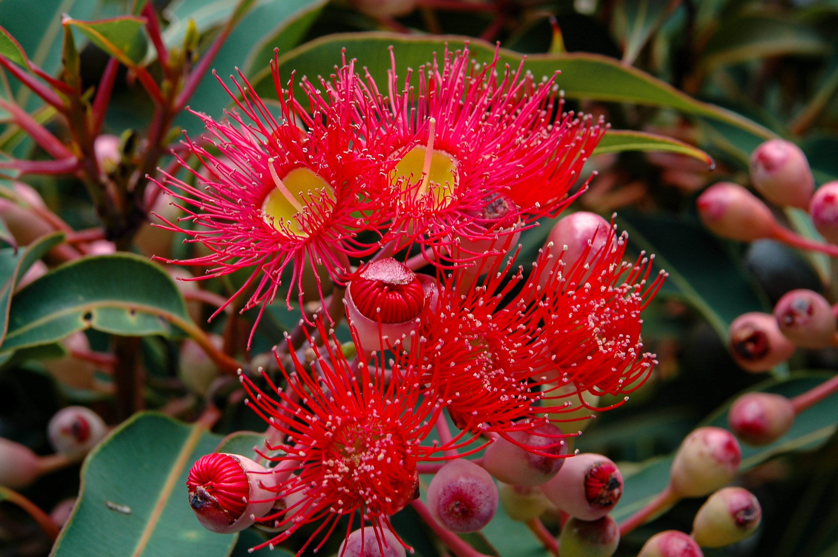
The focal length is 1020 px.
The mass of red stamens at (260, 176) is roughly 0.034 m across.
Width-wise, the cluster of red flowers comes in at 0.069 m.
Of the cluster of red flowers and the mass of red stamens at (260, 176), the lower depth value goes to the cluster of red flowers.
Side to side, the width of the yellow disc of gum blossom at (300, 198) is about 0.012 m.
